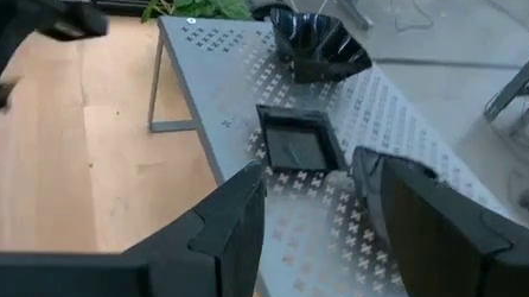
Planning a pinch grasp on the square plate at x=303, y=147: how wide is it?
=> approx. 5.7 cm
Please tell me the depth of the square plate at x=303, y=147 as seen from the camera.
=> approx. 29.3 cm
